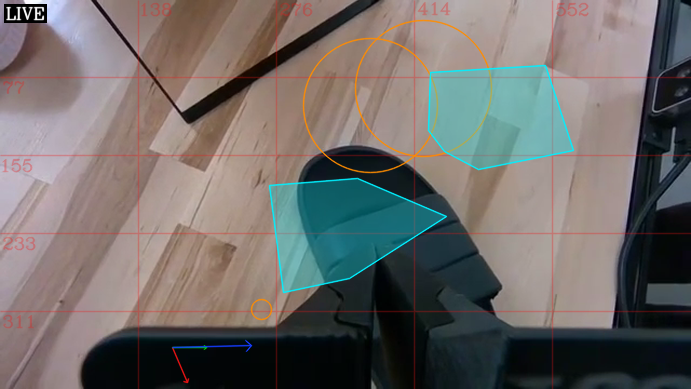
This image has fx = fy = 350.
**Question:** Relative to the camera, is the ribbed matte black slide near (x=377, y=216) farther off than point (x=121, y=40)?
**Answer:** no

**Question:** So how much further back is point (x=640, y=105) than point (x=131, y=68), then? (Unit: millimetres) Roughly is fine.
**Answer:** 44 millimeters

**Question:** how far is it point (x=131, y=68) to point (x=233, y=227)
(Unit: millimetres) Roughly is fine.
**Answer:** 148 millimeters

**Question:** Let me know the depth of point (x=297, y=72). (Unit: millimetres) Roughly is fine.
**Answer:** 278 millimeters

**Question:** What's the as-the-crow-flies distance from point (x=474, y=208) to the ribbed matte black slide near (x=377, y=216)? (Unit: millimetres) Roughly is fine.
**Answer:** 98 millimeters

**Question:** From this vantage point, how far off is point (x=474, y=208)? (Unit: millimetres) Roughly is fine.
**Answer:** 264 millimeters

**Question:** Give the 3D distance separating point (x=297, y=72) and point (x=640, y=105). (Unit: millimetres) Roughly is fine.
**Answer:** 302 millimeters

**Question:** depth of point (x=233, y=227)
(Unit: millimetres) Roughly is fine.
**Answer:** 241 millimeters

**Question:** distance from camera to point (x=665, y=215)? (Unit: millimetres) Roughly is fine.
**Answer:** 275 millimeters

